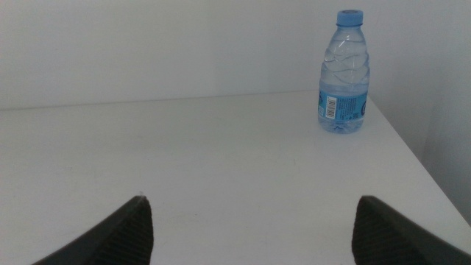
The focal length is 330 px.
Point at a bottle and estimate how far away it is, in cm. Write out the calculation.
Position in the image: (344, 82)
Edges: (322, 68), (368, 74)
Apparent size = sqrt((368 - 322)^2 + (74 - 68)^2) = 46 px
True size ≈ 6.1 cm
Depth = focal length * true size / apparent size = 330 * 6.1 / 46 = 43.8 cm
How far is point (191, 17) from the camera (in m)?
0.563
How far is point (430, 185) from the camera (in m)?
0.379
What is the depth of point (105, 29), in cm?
57.9
